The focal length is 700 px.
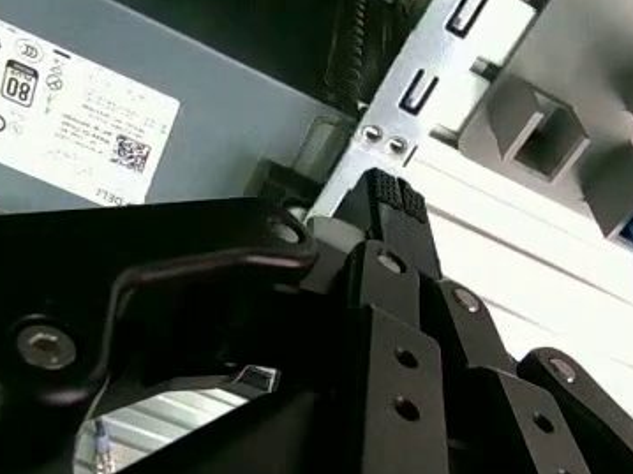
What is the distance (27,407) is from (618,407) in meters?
0.091

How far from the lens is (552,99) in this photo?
33.7 cm

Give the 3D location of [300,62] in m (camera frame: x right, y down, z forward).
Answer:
(-0.005, -0.052, 0.209)

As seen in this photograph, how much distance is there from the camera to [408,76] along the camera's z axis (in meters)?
0.171

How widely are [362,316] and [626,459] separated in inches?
1.79

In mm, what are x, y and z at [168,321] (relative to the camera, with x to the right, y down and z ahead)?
(-21, 12, 100)

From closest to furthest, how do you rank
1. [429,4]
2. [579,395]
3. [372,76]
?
[579,395] < [429,4] < [372,76]

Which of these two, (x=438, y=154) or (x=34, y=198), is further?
(x=438, y=154)

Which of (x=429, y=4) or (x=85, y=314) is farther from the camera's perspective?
(x=429, y=4)

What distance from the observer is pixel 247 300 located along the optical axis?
4.29 inches

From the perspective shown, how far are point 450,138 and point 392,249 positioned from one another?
250 millimetres

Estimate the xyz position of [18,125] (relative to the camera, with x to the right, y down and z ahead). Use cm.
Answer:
(-8.5, -3.2, 20.3)

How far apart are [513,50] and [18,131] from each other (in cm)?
23.3

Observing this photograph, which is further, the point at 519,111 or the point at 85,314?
the point at 519,111

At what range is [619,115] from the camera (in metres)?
0.346

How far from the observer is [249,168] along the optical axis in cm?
20.4

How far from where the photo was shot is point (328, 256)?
0.126 m

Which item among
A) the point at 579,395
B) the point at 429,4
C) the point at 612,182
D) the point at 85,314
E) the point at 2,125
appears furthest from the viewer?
the point at 612,182

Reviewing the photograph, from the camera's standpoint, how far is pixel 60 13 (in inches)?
7.27

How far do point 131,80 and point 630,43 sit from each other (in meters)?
0.244

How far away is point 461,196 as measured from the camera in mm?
383

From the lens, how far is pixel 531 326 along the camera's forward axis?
42.9 centimetres

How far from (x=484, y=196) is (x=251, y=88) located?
221mm
